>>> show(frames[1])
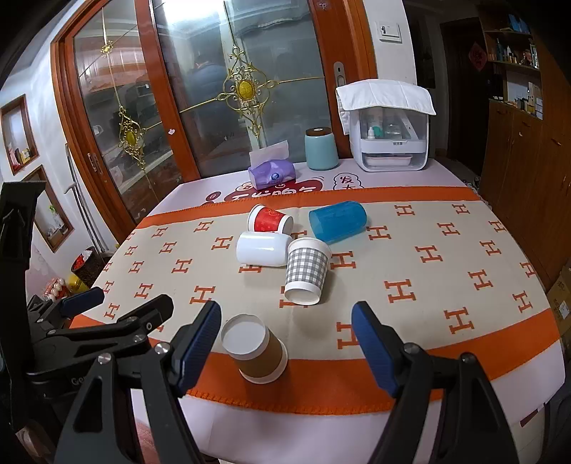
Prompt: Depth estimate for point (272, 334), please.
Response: 23.9 centimeters.

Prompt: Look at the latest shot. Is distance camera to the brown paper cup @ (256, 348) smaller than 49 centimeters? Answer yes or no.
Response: Yes.

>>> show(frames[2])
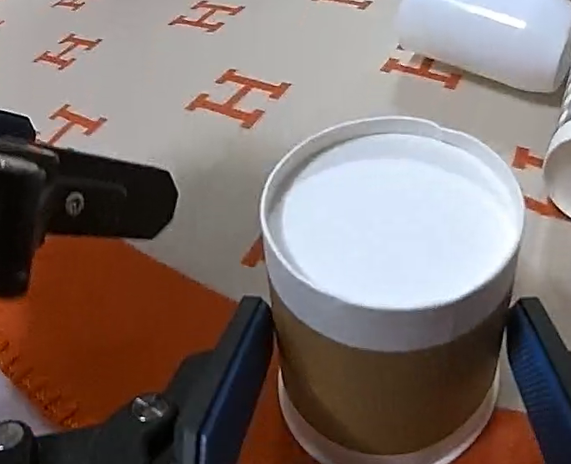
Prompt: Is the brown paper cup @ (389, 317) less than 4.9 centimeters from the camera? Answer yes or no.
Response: No.

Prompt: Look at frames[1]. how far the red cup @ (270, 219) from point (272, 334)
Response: I'd say 25.1 centimeters.

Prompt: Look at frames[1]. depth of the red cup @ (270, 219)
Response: Depth: 43.4 centimeters.

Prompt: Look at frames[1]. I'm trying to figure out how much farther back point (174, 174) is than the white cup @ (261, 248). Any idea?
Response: That's about 151.0 centimeters.

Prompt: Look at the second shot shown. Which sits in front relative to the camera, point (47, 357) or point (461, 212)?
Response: Point (461, 212), I think.

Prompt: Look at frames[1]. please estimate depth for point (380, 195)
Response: I'd say 53.5 centimeters.

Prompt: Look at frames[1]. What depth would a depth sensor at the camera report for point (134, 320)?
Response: 9.9 centimeters, roughly.

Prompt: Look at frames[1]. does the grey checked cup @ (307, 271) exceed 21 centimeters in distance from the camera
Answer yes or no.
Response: Yes.

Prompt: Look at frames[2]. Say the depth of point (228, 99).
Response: About 27.8 centimeters from the camera.

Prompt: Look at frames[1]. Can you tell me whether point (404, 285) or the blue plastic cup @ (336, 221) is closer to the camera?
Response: That would be point (404, 285).

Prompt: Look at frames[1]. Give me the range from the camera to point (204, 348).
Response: The depth is 9.6 centimeters.

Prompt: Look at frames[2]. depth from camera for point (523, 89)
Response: Looks like 24.0 centimeters.

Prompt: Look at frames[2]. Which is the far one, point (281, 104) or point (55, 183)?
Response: Probably point (281, 104).

